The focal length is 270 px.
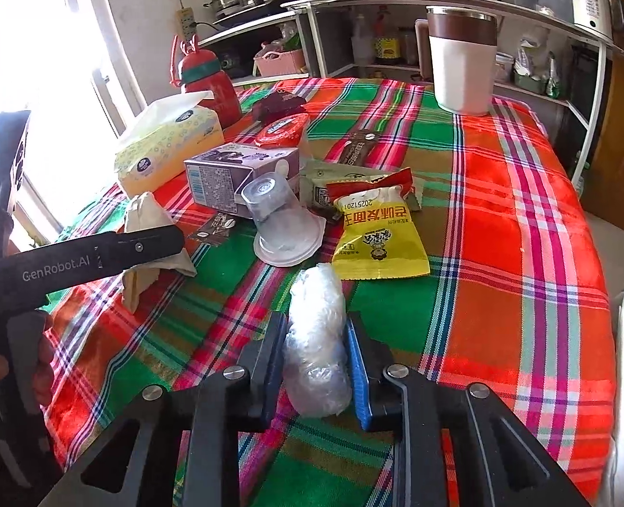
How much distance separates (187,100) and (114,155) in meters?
0.108

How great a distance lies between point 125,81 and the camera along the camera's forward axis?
0.846 m

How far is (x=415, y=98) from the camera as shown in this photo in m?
0.306

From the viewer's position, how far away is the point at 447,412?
63 mm

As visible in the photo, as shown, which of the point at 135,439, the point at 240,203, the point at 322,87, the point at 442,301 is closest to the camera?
the point at 135,439

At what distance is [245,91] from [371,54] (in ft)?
2.754

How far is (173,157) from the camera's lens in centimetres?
25.6

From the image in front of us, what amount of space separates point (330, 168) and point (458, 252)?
0.314 ft

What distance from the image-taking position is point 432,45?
228 millimetres

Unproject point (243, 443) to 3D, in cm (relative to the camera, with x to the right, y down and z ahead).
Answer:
(-3.0, 8.3, 9.6)

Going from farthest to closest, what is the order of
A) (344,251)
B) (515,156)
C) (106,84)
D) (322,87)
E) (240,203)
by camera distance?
(106,84) → (322,87) → (515,156) → (240,203) → (344,251)

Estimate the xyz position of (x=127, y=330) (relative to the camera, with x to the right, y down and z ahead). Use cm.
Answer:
(-12.3, 5.1, 14.6)

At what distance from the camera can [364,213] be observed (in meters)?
0.141

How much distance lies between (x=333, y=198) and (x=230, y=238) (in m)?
0.077

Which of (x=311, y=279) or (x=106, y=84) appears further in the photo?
(x=106, y=84)

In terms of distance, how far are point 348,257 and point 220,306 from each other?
0.078m

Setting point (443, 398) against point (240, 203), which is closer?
point (443, 398)

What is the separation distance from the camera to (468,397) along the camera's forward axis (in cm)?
6.2

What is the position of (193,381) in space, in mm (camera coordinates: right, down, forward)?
(-61, 65, 119)

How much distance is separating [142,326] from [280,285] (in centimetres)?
9.6

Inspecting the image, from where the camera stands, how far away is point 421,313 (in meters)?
0.124

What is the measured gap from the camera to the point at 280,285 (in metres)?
0.150

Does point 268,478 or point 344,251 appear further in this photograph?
point 344,251
